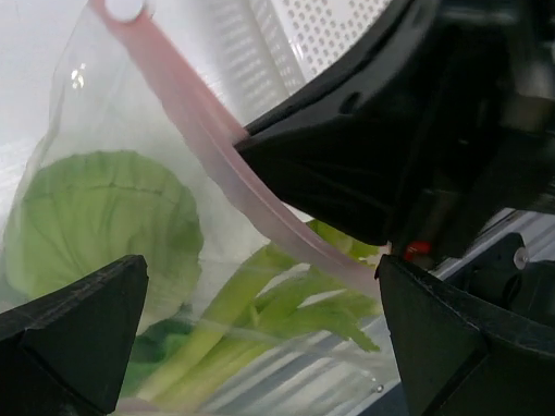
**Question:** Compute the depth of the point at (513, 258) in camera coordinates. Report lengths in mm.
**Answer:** 569mm

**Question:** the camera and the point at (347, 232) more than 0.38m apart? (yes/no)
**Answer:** no

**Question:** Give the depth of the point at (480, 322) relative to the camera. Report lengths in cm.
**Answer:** 8.4cm

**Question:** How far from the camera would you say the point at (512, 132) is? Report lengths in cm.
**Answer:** 10.1cm

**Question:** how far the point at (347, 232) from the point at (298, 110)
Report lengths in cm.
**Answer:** 5.3cm

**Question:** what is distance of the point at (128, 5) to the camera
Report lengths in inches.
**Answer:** 6.2in

